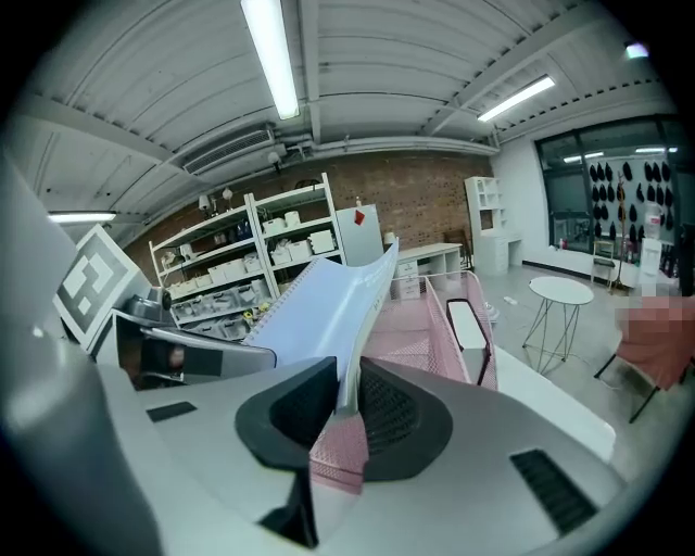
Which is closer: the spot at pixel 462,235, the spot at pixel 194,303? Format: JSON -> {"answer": "spot at pixel 194,303"}
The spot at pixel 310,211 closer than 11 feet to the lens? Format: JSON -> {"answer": true}
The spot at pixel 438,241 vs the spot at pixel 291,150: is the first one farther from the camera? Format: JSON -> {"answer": true}
